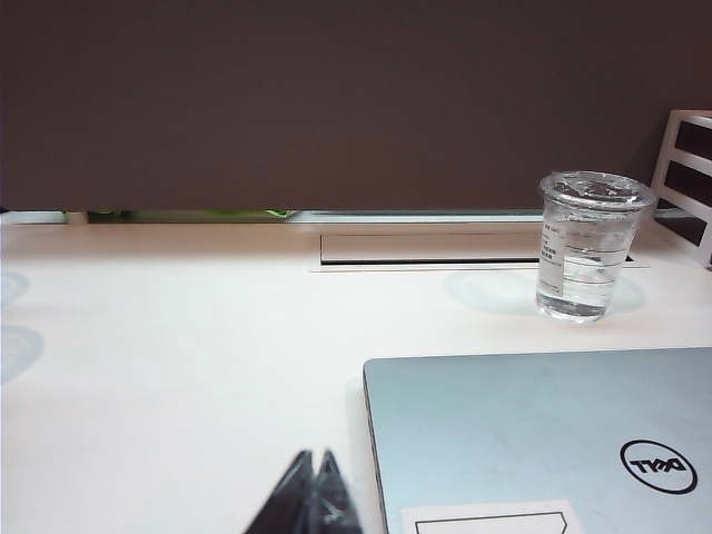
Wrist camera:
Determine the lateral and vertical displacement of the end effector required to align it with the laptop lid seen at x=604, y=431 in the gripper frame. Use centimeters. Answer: right: 15.6 cm; down: 16.2 cm
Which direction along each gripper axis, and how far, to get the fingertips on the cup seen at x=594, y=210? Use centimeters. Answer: right: 19.4 cm; down: 8.1 cm; forward: 32.5 cm
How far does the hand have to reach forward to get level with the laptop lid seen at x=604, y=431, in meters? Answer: about 0.164 m
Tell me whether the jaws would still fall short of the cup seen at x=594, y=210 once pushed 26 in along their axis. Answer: no
